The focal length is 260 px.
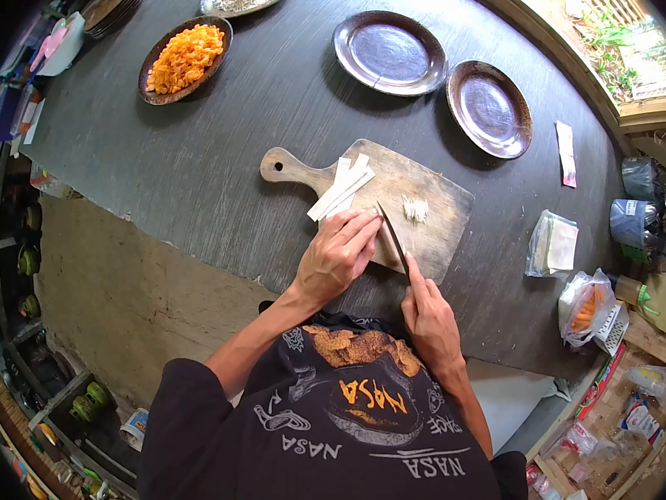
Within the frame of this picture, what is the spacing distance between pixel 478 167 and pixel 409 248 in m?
0.194

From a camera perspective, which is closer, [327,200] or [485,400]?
[327,200]

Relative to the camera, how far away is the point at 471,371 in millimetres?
527

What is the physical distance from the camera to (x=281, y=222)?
0.366 m

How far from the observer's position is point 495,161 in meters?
0.367

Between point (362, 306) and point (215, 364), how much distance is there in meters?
0.250

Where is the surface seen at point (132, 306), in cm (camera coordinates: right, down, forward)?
(-143.2, 38.0, 136.8)

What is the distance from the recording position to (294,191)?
0.364 m

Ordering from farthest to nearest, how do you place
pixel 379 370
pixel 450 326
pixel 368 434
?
pixel 450 326, pixel 379 370, pixel 368 434

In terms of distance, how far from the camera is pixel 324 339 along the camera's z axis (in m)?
0.290

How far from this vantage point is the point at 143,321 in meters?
1.399

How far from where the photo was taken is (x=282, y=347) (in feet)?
0.977

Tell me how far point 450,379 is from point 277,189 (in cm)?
37.3

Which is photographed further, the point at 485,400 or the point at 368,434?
the point at 485,400

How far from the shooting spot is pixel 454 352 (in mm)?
314

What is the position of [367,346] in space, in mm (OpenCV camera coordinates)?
(43, 120, 299)

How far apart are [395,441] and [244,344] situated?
24.8 centimetres

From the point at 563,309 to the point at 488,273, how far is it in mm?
285

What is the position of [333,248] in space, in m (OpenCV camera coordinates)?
(0.000, -0.002, 0.308)

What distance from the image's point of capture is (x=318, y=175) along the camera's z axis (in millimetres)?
345

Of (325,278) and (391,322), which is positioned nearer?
(325,278)

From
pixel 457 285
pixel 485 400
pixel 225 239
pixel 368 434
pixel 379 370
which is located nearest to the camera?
pixel 368 434

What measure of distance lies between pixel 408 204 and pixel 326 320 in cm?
21.5
